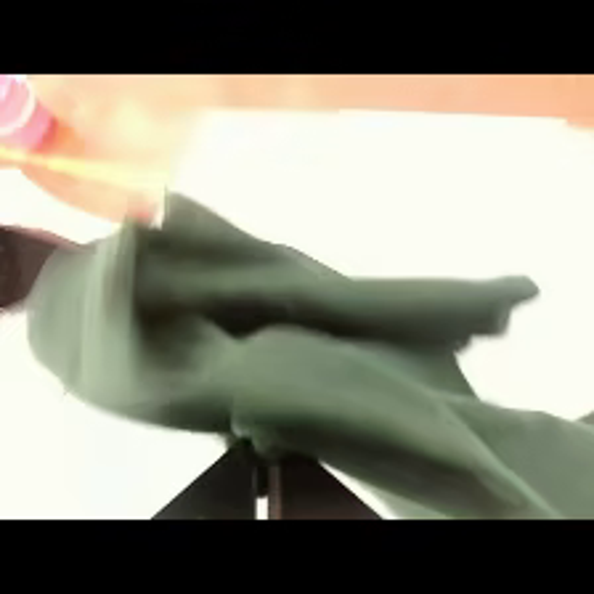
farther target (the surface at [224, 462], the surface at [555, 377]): the surface at [555, 377]
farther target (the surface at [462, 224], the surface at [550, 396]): the surface at [462, 224]
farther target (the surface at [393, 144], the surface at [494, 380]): the surface at [393, 144]
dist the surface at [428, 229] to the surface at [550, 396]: 0.210 metres
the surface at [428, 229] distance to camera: 0.607 metres
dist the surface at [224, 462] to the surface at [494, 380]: 0.399 metres
